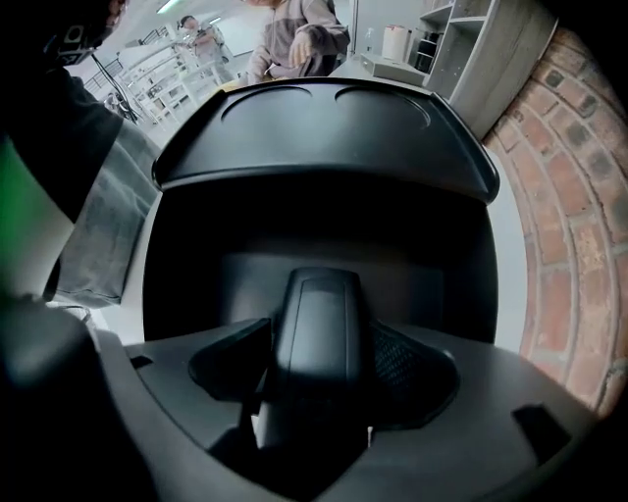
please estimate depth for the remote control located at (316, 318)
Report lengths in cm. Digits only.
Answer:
7.7
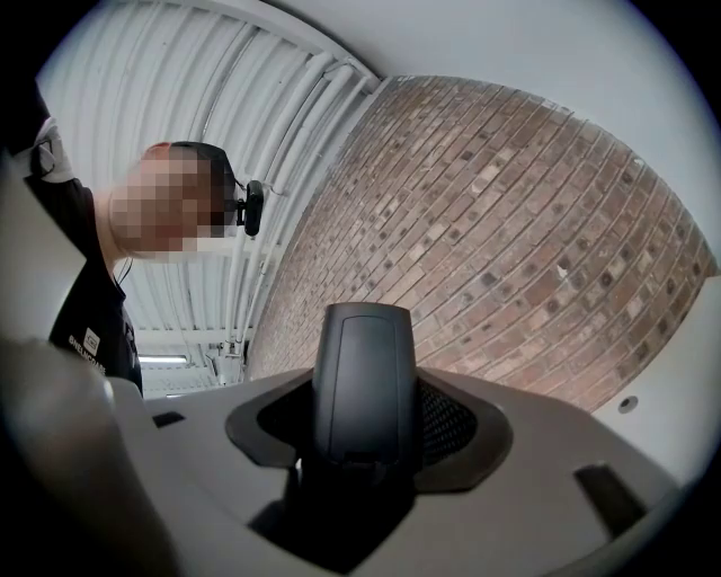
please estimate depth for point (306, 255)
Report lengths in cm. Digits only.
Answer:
121.7
